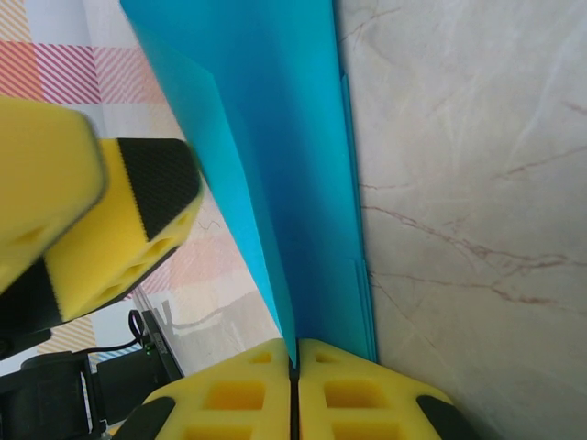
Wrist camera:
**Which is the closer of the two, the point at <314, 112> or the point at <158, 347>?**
The point at <314, 112>.

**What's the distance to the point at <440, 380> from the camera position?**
2.6 inches.

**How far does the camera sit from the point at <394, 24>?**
2.4 inches.

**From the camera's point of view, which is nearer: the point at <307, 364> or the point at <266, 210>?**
The point at <307, 364>.

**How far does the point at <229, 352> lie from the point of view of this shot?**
7.1 inches.

